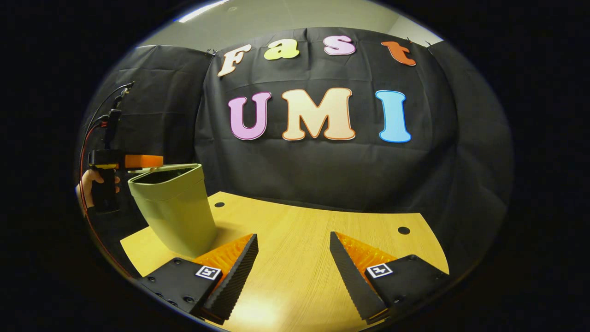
Can you tell if pixel (347, 87) is closer to the camera than the bare wooden desktop at (295, 258)?
Answer: No
Can you tell if pixel (177, 143) is closer to the camera than pixel (178, 239)?
Answer: No
Can you tell if pixel (341, 138) is closer to the camera than pixel (263, 144)?
Answer: Yes
What is the distance between the camera and pixel (282, 102)? (Unit: inches)
Answer: 27.7 inches
Please give distance of the bare wooden desktop at (295, 258) from pixel (282, 102). (Unit: inches)
Answer: 31.0 inches
